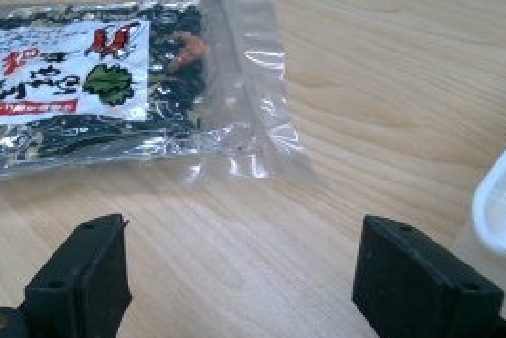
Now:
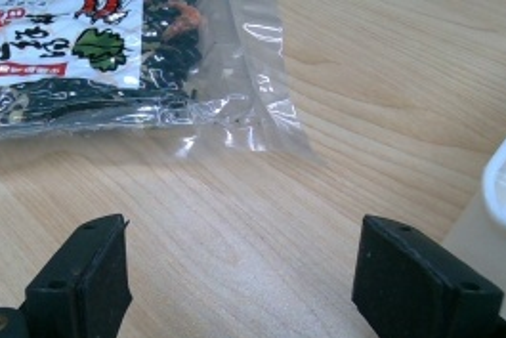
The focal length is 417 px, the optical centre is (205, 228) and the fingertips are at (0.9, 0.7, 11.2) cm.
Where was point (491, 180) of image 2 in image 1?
[481, 204]
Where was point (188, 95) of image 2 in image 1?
[193, 124]
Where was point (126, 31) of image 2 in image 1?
[134, 65]
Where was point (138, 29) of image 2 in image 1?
[144, 63]
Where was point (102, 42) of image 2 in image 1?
[110, 77]
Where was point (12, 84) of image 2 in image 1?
[27, 123]
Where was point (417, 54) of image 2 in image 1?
[417, 71]
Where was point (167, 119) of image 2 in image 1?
[172, 149]
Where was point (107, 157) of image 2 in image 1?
[118, 187]
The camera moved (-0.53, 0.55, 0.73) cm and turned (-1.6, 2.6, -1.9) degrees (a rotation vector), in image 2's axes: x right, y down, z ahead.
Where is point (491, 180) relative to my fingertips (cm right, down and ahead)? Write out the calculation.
Same point in image 1: (481, 204)
Lens distortion: small
With the camera's turn undone = (481, 204) rotated by (1.6, -2.6, 1.9) degrees = (456, 202)
Parallax in x = 456 - 491 = -35 px
Pixels from centre = 456 - 205 = 251 px
Depth = (focal length * move right - pixels from centre * move ahead) / parallax = (417 * (-0.53) - 251 * 0.73) / (-35) = (-221.01 - 183.23) / (-35) = -404.24 / (-35) = 11.5 cm
Right of the camera = (x - centre x) * depth / focal length = (491 - 205) * 11.5 / 417 = 7.9 cm
Down from the camera = (y - centre y) * depth / focal length = (180 - 228) * 11.5 / 417 = -1.3 cm
Offset = (right, down, depth) - fingertips = (7.9, -1.3, 11.5) - (0.9, 0.7, 11.2) = (7.0, -2.0, 0.3) cm
If I closed now, would that point be between the fingertips? no
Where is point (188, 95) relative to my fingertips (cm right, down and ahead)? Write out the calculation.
Same point in image 1: (193, 124)
Lens distortion: small
With the camera's turn undone = (193, 124) rotated by (1.6, -2.6, 1.9) degrees = (178, 111)
Parallax in y = 111 - 95 = 16 px
Pixels from centre = 111 - 228 = -117 px
Depth = (focal length * move down - pixels from centre * move ahead) / parallax = (417 * 0.55 - (-117) * 0.73) / 16 = (229.35 - (-85.41)) / 16 = 314.76 / 16 = 19.7 cm
Right of the camera = (x - centre x) * depth / focal length = (188 - 205) * 19.7 / 417 = -0.8 cm
Down from the camera = (y - centre y) * depth / focal length = (95 - 228) * 19.7 / 417 = -6.3 cm
Offset = (right, down, depth) - fingertips = (-0.8, -6.3, 19.7) - (0.9, 0.7, 11.2) = (-1.7, -7.0, 8.5) cm
If I closed now, would that point be between the fingertips? no
